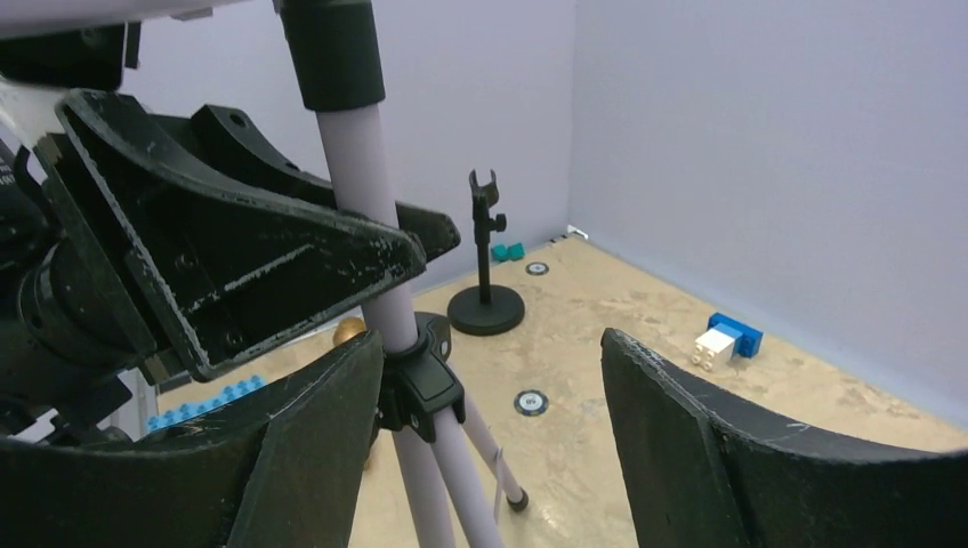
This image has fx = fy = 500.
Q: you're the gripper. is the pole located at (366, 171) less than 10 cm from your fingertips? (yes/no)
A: yes
